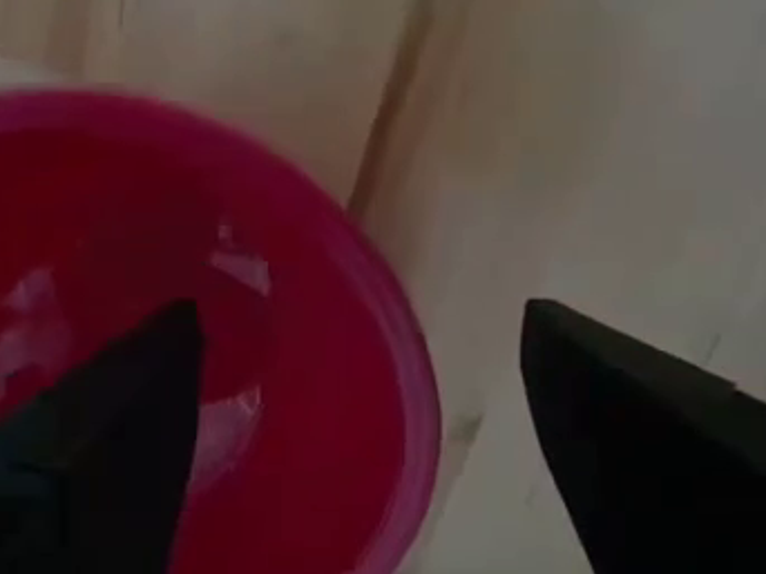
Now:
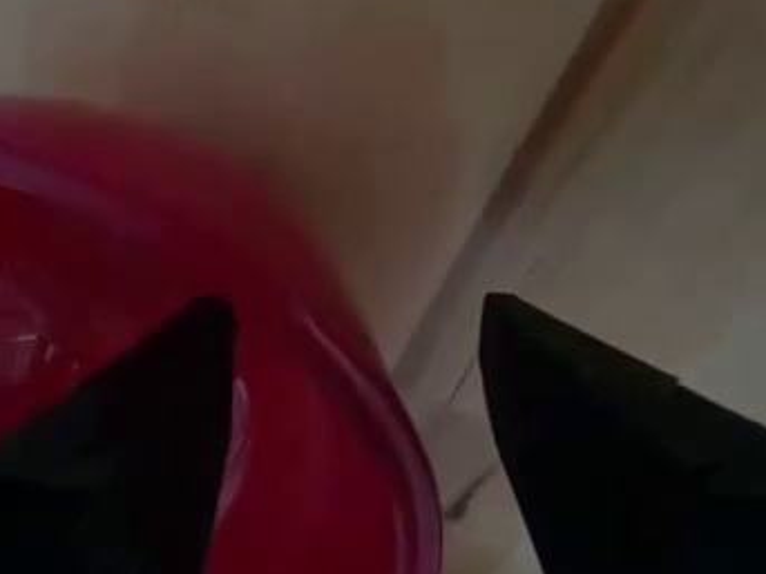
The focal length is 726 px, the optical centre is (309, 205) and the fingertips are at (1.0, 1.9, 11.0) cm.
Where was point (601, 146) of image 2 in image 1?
[410, 175]
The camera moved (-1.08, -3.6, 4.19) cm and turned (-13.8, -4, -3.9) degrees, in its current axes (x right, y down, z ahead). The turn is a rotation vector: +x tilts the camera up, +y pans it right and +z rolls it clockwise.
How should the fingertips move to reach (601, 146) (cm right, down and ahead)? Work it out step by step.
Same point in image 1: (410, 175)
Lens distortion: small
With the camera's turn undone = (410, 175) rotated by (13.8, 4, 3.9) degrees = (476, 2)
Shift in y = 2 - 146 = -144 px
Pixels from centre = 2 - 205 = -203 px
Depth = (focal length * move down - pixels from centre * move ahead) / shift = (726 * (-3.6) - (-203) * 4.19) / (-144) = (-2613.6 - (-850.57)) / (-144) = -1763.03 / (-144) = 12.2 cm
Right of the camera = (x - centre x) * depth / focal length = (601 - 309) * 12.2 / 726 = 4.9 cm
Down from the camera = (y - centre y) * depth / focal length = (146 - 205) * 12.2 / 726 = -1.0 cm
From the fingertips = (right, down, depth) - fingertips = (4.9, -1.0, 12.2) - (1.0, 1.9, 11.0) = (3.9, -2.9, 1.2) cm
Would closing now pinch that exact spot? no
